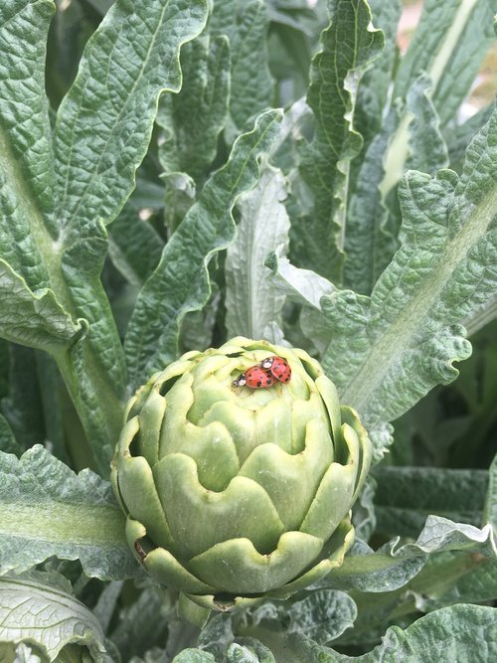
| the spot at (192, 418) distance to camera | 25.6 centimetres |
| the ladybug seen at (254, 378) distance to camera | 25.7 centimetres |
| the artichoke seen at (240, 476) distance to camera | 24.8 centimetres |
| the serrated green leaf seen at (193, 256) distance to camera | 31.1 centimetres |
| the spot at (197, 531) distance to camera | 25.2 centimetres |
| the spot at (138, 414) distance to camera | 26.9 centimetres |
